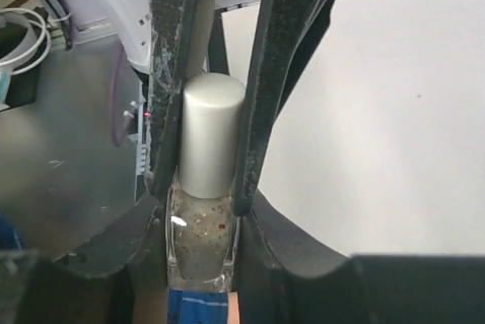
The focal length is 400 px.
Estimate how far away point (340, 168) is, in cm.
54.0
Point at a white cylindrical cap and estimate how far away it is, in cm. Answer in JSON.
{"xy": [212, 105], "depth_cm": 9.0}
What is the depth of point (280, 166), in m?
0.565
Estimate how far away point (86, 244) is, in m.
0.087
